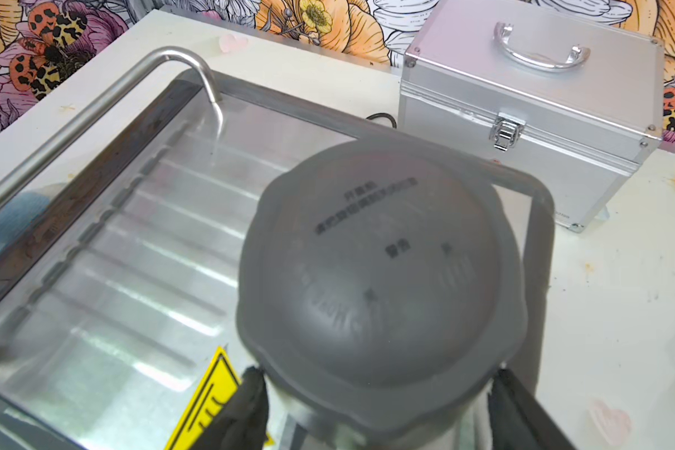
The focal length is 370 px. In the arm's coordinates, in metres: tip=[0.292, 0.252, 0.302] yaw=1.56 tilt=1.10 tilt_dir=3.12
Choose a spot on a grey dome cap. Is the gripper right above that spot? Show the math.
Grey dome cap: pixel (374, 284)
Where the gripper would land: (376, 446)
Error right in the image ≈ -0.002 m
Error up in the image ≈ 0.016 m
Image right, in the arm's axes = (cos(yaw), sin(yaw)) = (cos(1.56), sin(1.56)) = (0.011, 1.000)
Image up, in the arm's axes = (-sin(yaw), cos(yaw)) = (-1.000, 0.011)
Move = error right * image right + error up * image up = -0.002 * (0.011, 1.000) + 0.016 * (-1.000, 0.011) = (-0.016, -0.002) m
New position = tip + move = (0.292, 0.252) + (-0.016, -0.002) = (0.276, 0.250) m
Distance to move = sqrt((-0.016)^2 + (-0.002)^2) = 0.016 m
Lined up (within 0.02 m)? 0.016 < 0.02, so yes
